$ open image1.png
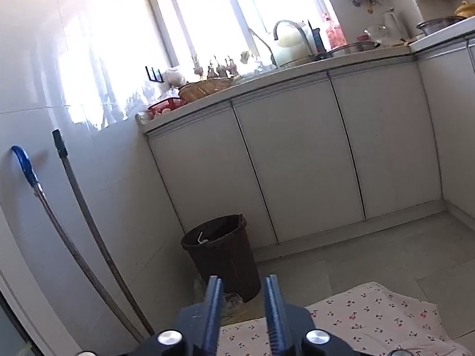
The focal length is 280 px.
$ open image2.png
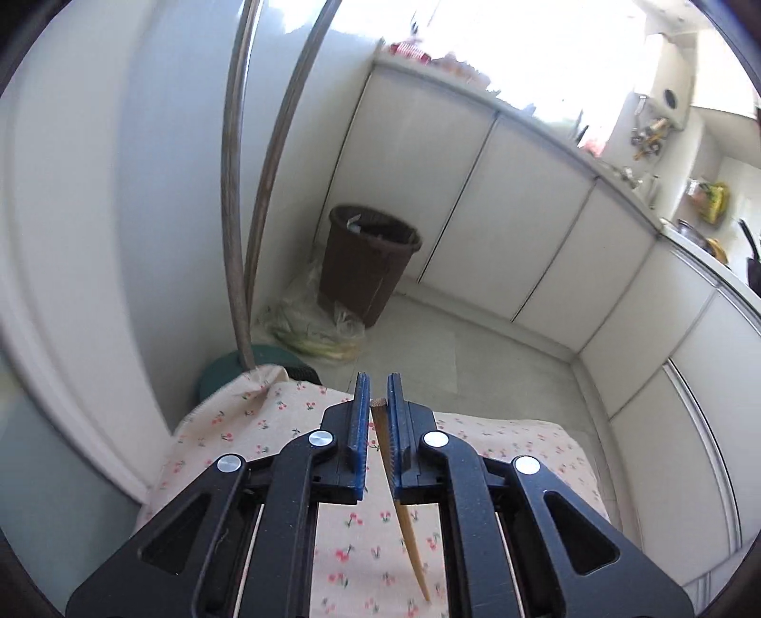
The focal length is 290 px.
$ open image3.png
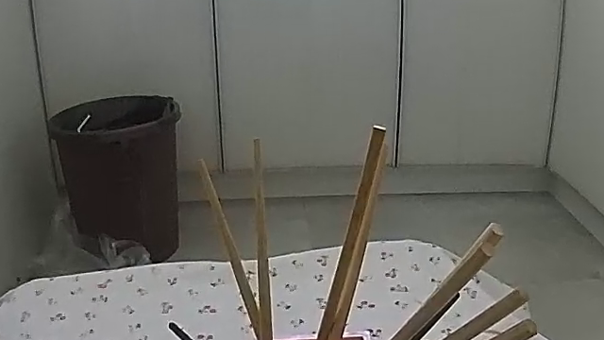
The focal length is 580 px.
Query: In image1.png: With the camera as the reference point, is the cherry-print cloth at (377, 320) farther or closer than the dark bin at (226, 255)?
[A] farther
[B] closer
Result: B
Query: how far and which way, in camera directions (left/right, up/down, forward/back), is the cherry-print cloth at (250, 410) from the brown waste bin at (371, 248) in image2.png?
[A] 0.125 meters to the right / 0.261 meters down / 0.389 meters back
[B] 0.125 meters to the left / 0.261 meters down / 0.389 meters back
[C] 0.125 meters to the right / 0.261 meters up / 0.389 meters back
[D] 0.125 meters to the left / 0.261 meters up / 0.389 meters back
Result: B
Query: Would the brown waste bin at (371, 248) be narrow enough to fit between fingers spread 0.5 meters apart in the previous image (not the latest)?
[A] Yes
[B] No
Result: A
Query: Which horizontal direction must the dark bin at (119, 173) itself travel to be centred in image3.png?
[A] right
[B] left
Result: A
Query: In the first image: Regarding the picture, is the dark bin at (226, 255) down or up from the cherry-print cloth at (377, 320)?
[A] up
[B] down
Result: A
